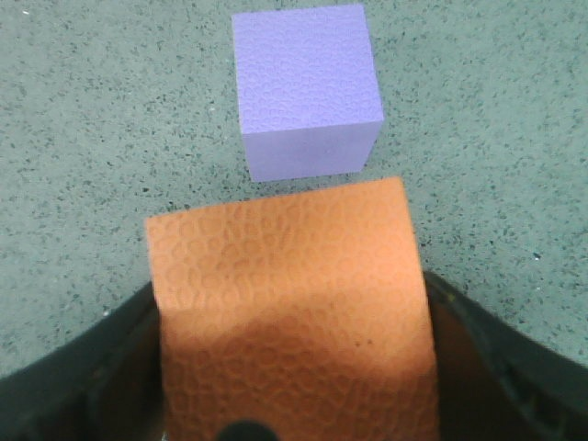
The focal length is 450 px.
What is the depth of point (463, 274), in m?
0.225
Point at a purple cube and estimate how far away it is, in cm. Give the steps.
Pixel: (310, 115)
Edges: (238, 98), (378, 87)
Size in the image = √((378 - 238)² + (98 - 87)²) = 140 px
Real size ≈ 5.9 cm
Depth = focal length × real size / size in the image = 450 × 5.9 / 140 = 19.0 cm
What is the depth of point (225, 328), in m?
0.095
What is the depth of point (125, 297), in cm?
21.9
